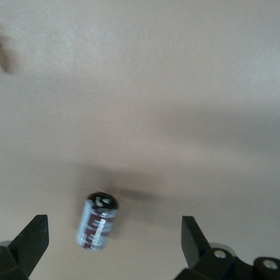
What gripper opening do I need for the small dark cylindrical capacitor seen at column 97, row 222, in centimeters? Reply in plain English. The real width of the small dark cylindrical capacitor seen at column 97, row 222 is roughly 3.0 cm.
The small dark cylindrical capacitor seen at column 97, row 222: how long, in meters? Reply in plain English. From one end to the other, the small dark cylindrical capacitor seen at column 97, row 222 is roughly 0.054 m.
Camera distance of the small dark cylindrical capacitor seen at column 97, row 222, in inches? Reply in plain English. From the viewpoint of this photo, the small dark cylindrical capacitor seen at column 97, row 222 is 7.9 in away.
